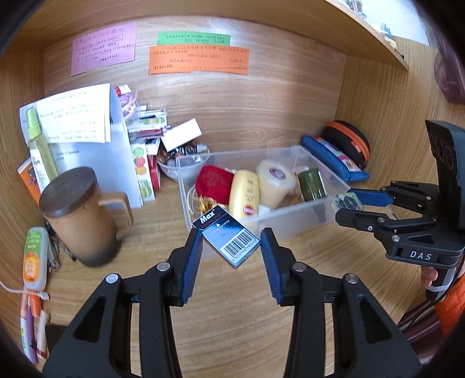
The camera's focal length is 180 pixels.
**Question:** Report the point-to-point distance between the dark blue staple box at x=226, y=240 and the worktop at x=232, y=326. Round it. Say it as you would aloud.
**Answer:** Twelve centimetres.

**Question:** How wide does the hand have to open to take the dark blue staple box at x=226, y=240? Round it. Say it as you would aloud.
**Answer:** Three centimetres.

